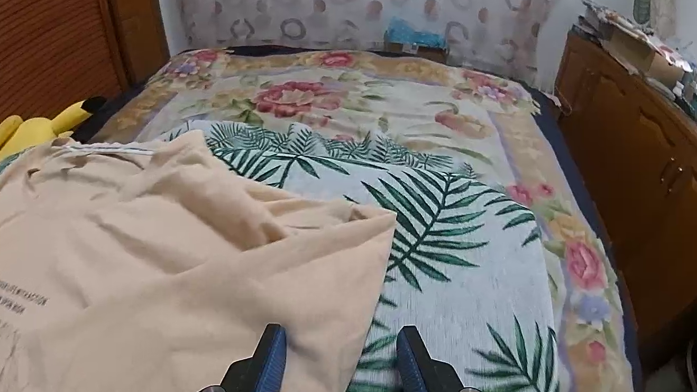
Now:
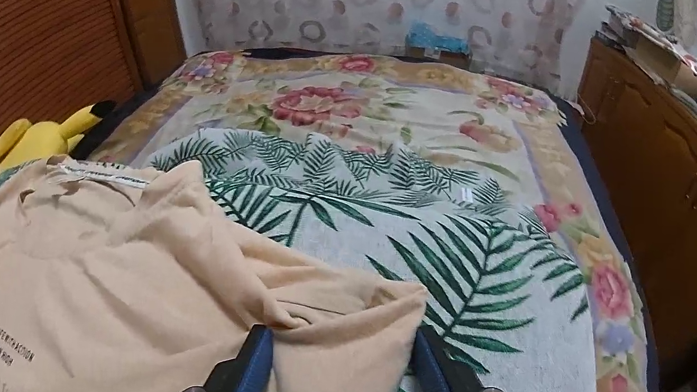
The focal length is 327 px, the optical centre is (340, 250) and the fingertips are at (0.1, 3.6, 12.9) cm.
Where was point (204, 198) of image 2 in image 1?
[209, 156]
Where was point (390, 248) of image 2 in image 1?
[363, 190]
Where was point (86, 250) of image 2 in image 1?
[100, 207]
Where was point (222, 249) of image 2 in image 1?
[229, 186]
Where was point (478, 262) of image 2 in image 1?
[438, 199]
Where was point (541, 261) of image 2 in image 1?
[494, 200]
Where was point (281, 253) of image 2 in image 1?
[274, 193]
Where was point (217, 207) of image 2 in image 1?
[220, 162]
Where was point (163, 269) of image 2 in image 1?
[172, 212]
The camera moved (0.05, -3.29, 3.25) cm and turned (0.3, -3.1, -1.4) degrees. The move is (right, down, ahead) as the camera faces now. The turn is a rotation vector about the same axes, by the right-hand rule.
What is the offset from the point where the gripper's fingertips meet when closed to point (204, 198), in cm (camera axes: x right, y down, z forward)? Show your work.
In image 1: (209, 156)
Lens distortion: too large to triangulate
Depth by eye ≈ 16.2 cm
Right of the camera ≈ -7.2 cm
Down from the camera ≈ -2.8 cm
Offset = (right, down, depth) - fingertips = (-7.2, -2.8, 16.2) - (0.1, 3.6, 12.9) = (-7.3, -6.4, 3.3) cm
Would the fingertips close on that exact spot? no
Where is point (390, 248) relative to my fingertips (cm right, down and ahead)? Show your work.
In image 1: (363, 190)
Lens distortion: small
Without the rotation = (363, 190) rotated by (-0.3, 3.1, 1.4) degrees = (382, 192)
Parallax in y = 192 - 248 = -56 px
Pixels from centre = 192 - 250 = -58 px
Depth = (focal length * move down - pixels from centre * move ahead) / parallax = (327 * (-3.29) - (-58) * 3.25) / (-56) = (-1075.83 - (-188.5)) / (-56) = -887.33 / (-56) = 15.8 cm
Right of the camera = (x - centre x) * depth / focal length = (390 - 340) * 15.8 / 327 = 2.4 cm
Down from the camera = (y - centre y) * depth / focal length = (248 - 250) * 15.8 / 327 = -0.1 cm
Offset = (right, down, depth) - fingertips = (2.4, -0.1, 15.8) - (0.1, 3.6, 12.9) = (2.3, -3.7, 2.9) cm
Would the fingertips close on that exact spot? no
